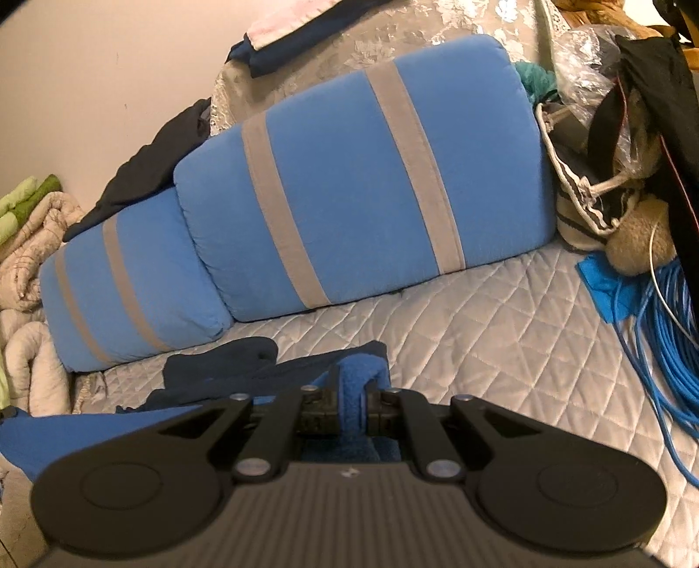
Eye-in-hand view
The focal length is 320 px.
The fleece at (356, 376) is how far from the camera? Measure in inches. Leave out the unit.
4.5
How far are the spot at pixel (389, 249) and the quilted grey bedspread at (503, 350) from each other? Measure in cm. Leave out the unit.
20.3
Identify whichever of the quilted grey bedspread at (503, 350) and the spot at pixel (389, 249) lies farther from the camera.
spot at pixel (389, 249)
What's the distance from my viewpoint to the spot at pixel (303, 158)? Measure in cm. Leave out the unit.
40.9
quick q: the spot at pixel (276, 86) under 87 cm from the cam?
Yes.
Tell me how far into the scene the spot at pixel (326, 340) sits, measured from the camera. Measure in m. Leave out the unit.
0.483
